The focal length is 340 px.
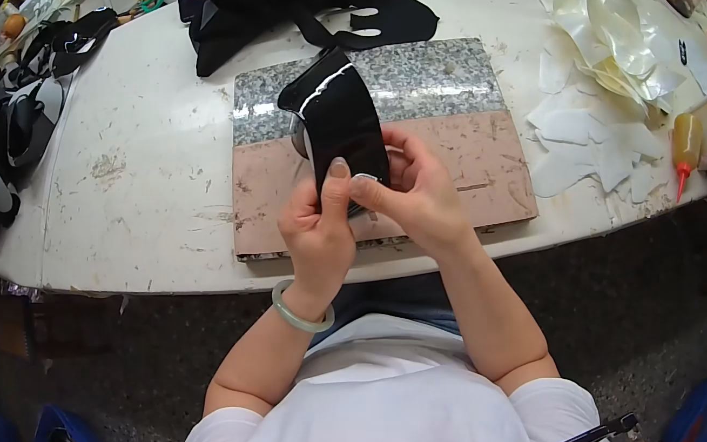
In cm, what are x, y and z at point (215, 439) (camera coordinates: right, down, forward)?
(-12.4, 20.9, 24.5)

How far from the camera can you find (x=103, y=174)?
1.539ft

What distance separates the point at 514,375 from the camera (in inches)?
12.18

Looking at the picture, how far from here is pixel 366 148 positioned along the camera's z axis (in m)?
0.275

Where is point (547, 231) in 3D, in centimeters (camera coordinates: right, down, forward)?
(25.9, 2.0, 39.2)

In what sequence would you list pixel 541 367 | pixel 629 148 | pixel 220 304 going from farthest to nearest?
pixel 220 304 → pixel 629 148 → pixel 541 367

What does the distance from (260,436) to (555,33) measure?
70.3 centimetres

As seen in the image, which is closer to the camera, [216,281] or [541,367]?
[541,367]

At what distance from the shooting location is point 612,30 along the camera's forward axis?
1.173ft

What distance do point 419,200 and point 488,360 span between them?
202mm

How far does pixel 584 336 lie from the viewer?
982 millimetres

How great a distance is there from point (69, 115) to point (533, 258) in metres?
1.450

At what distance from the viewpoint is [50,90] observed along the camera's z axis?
0.470 m

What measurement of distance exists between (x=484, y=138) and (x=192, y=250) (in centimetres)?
42.2

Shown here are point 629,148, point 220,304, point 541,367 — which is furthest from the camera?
point 220,304

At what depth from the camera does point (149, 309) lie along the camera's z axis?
113.8 cm

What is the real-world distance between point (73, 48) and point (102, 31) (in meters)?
0.108

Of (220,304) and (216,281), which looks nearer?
(216,281)

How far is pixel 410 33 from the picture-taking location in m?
0.459

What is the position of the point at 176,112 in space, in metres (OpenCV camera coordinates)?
(-0.293, -0.175, 0.475)

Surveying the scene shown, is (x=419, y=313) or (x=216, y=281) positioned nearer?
(x=216, y=281)

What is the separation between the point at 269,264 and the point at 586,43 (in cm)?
59.8

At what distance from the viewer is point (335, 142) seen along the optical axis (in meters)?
0.263
